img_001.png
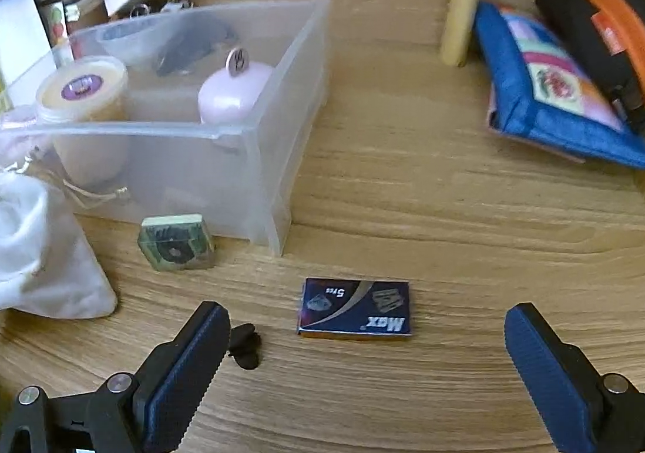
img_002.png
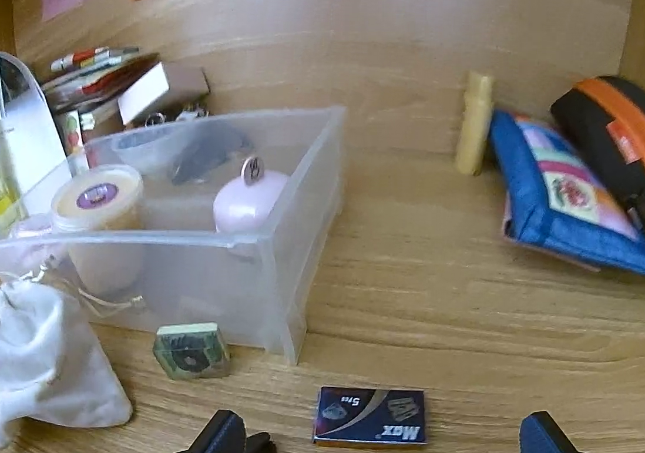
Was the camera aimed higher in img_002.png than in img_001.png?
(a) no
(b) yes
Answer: b
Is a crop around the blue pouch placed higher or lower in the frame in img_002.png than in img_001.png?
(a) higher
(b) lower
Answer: b
